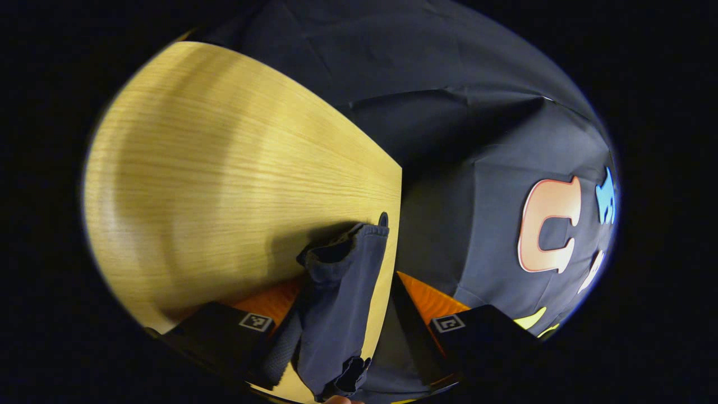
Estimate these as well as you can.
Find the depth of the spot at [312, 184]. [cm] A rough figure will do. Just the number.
15
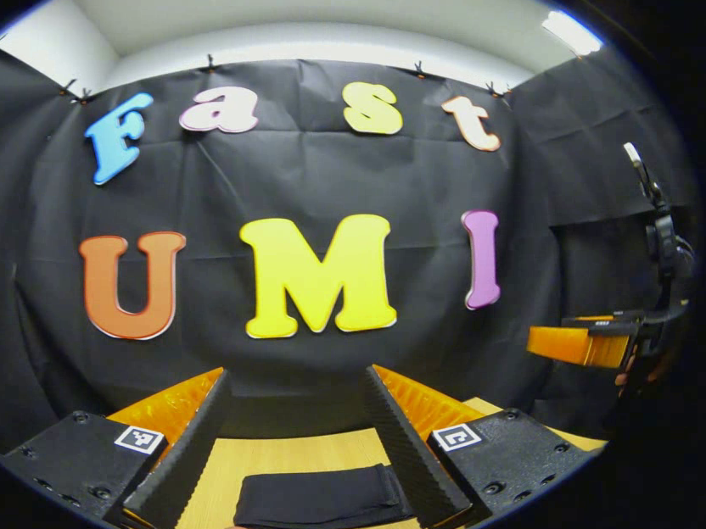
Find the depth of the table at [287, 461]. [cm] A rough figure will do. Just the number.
42
